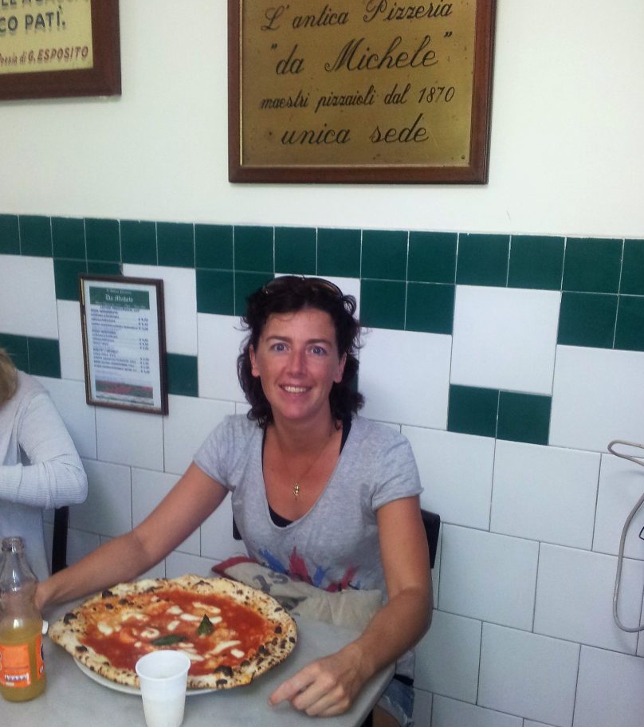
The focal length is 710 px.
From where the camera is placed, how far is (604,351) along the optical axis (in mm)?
1629

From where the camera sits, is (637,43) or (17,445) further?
(17,445)

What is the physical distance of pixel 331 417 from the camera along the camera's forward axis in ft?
5.46

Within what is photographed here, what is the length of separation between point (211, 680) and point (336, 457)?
0.63 metres

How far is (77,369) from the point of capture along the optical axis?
2.25 meters

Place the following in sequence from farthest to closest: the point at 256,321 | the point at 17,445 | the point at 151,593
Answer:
the point at 17,445, the point at 256,321, the point at 151,593

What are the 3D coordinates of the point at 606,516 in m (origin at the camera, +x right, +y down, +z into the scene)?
(0.66, 0.36, 1.69)

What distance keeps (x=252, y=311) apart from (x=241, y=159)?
48 cm

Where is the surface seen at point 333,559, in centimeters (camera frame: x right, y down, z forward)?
(3, 43, 159)

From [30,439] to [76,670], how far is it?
36.6 inches

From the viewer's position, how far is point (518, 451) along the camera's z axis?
5.72 ft

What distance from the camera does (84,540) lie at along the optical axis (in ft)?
7.76

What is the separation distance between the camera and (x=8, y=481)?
5.87 ft

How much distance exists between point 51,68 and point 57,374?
93cm

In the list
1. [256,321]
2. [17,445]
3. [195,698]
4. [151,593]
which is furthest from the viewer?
[17,445]

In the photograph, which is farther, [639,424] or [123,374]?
[123,374]

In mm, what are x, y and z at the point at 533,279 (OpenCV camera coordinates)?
(490, -195, 1657)

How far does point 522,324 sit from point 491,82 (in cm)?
56

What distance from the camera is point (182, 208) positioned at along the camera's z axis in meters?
2.01

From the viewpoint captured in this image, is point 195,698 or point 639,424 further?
point 639,424

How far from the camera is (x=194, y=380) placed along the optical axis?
2.08 metres

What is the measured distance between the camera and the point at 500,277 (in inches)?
66.4

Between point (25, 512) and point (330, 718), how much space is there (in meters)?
1.26
